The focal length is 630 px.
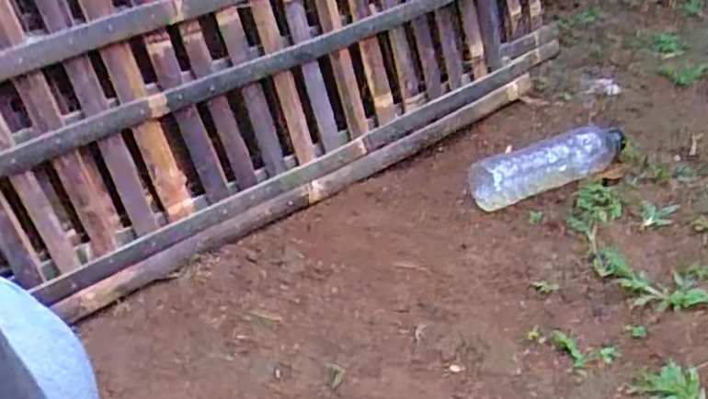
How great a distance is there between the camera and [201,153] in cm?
79.4

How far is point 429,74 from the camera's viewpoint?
95.8 centimetres

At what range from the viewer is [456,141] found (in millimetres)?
967

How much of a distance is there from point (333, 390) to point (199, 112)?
0.381m

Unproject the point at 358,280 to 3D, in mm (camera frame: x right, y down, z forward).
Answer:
(5, 94, 732)

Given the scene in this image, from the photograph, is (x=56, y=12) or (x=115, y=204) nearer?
(x=56, y=12)

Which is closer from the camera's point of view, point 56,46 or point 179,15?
point 56,46

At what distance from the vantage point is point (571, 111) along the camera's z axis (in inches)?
39.50

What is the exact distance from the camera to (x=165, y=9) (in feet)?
2.401

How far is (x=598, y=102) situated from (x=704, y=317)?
46.1cm

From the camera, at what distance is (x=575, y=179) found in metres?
0.844

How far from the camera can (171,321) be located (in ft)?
2.376

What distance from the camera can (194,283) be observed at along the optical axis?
30.02 inches

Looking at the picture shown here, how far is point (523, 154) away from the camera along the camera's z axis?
80.3 cm

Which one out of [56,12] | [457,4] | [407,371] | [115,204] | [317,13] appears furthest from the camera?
[457,4]

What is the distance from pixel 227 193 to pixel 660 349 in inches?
20.48

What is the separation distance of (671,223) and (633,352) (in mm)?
214

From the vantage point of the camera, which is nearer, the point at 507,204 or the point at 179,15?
the point at 179,15

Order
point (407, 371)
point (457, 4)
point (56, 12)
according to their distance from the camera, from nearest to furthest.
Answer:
1. point (407, 371)
2. point (56, 12)
3. point (457, 4)

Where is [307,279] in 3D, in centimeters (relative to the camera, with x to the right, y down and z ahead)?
(-5.5, 9.4, 74.6)

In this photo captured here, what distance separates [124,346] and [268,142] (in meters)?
0.309

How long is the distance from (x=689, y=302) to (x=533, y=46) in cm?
59.3

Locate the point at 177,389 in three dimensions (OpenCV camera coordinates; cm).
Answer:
(-17.9, 19.2, 63.9)
